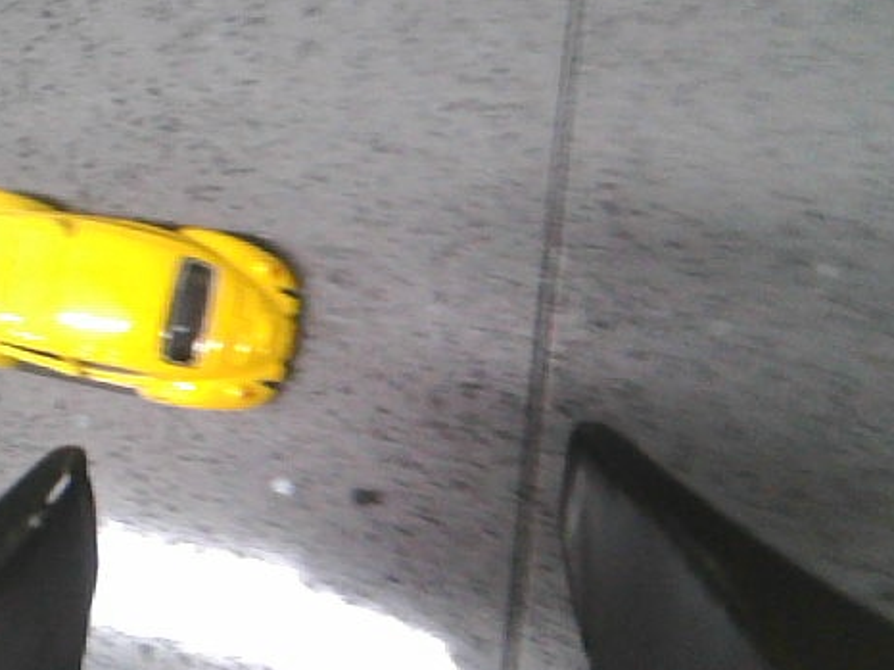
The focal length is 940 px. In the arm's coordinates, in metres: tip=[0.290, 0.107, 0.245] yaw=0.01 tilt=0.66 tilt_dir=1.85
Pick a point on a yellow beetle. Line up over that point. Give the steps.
Yellow beetle: pixel (179, 317)
Going straight down, the gripper lands at: (448, 510)
Gap right in the picture ≈ -0.061 m
Gap up in the picture ≈ 0.047 m
Picture right, in the arm's axes = (cos(yaw), sin(yaw)) = (cos(0.01), sin(0.01)) = (1.000, 0.010)
Picture up, in the arm's axes = (-sin(yaw), cos(yaw)) = (-0.010, 1.000)
Move = gap right · picture right + gap up · picture up = -0.061 · (1.000, 0.010) + 0.047 · (-0.010, 1.000) = (-0.061, 0.046) m
Goal = tip + move = (0.290, 0.107) + (-0.061, 0.046) = (0.229, 0.153) m
Distance to move = √((-0.061)² + 0.046²) = 0.076 m
Already lined up (within 0.02 m)? 0.076 ≥ 0.02, so no
